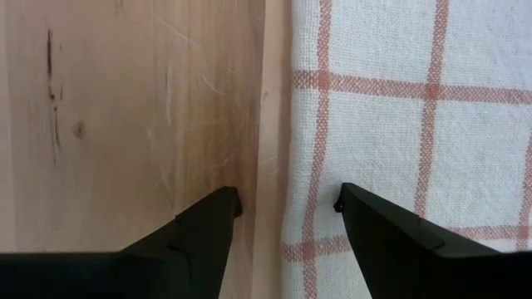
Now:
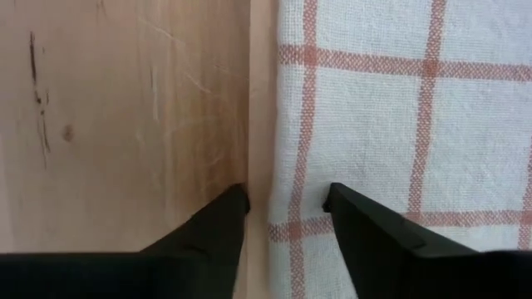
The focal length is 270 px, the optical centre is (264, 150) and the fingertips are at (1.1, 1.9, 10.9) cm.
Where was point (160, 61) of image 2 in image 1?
[175, 63]
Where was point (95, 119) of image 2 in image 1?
[107, 117]
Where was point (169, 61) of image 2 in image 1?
[185, 63]
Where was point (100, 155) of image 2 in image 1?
[110, 153]
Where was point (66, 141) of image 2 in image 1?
[77, 138]
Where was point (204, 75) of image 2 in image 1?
[218, 78]
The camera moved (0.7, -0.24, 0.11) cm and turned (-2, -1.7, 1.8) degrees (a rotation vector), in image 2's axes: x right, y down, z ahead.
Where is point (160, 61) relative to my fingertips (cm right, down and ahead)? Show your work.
Match in image 1: (175, 63)
Lens distortion: small
Corrected for the turn = (175, 63) rotated by (2, 1.7, -1.8) degrees = (180, 56)
Disparity in x = 180 - 160 = 20 px
Pixels from centre = 180 - 264 = -84 px
Depth = (focal length * move right - pixels from centre * move ahead) / disparity = (270 * 0.7 - (-84) * 0.11) / 20 = (189 - (-9.24)) / 20 = 198.24 / 20 = 9.9 cm
Right of the camera = (x - centre x) * depth / focal length = (160 - 264) * 9.9 / 270 = -3.8 cm
Down from the camera = (y - centre y) * depth / focal length = (61 - 150) * 9.9 / 270 = -3.3 cm
Offset = (right, down, depth) - fingertips = (-3.8, -3.3, 9.9) - (1.1, 1.9, 10.9) = (-4.9, -5.2, -1.0) cm
Between the fingers? no
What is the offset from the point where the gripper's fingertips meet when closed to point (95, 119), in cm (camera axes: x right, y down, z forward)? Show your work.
Match in image 1: (107, 117)
Lens distortion: small
Corrected for the turn = (107, 117) rotated by (2, 1.7, -1.8) degrees = (116, 113)
Disparity in x = 116 - 95 = 21 px
Pixels from centre = 116 - 264 = -148 px
Depth = (focal length * move right - pixels from centre * move ahead) / disparity = (270 * 0.7 - (-148) * 0.11) / 21 = (189 - (-16.28)) / 21 = 205.28 / 21 = 9.8 cm
Right of the camera = (x - centre x) * depth / focal length = (95 - 264) * 9.8 / 270 = -6.1 cm
Down from the camera = (y - centre y) * depth / focal length = (119 - 150) * 9.8 / 270 = -1.1 cm
Offset = (right, down, depth) - fingertips = (-6.1, -1.1, 9.8) - (1.1, 1.9, 10.9) = (-7.2, -3.0, -1.1) cm
Between the fingers? no
